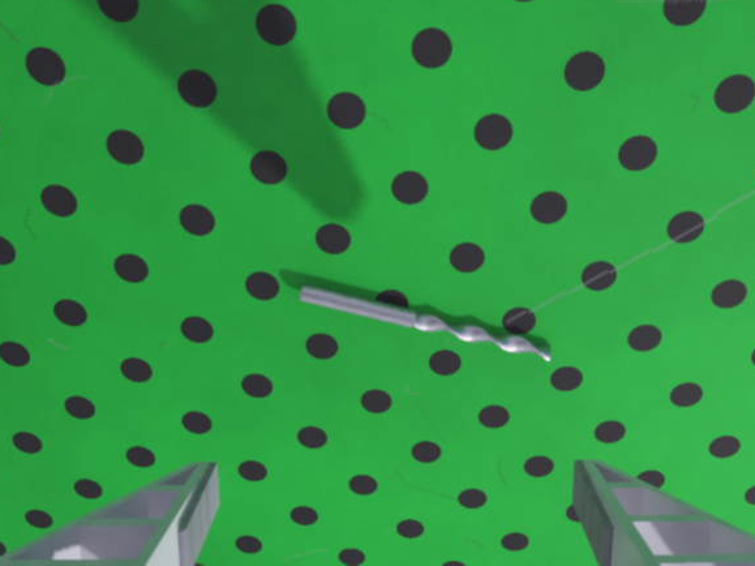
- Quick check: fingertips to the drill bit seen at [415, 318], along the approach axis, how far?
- 4 centimetres
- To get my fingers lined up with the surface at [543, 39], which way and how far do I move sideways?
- right by 3 centimetres
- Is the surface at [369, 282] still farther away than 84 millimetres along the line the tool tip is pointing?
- no
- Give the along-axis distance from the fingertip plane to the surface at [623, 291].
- 4 centimetres
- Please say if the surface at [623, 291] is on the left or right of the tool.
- right
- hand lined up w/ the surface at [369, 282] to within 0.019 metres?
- no
